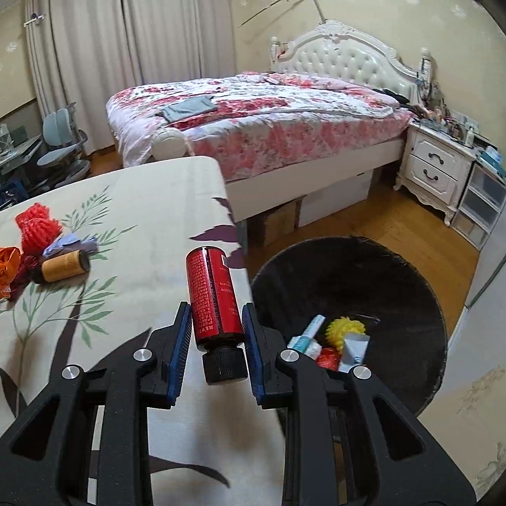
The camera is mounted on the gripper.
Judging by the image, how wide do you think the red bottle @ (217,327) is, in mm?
roughly 22 mm
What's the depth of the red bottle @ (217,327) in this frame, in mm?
Maybe 102 mm.
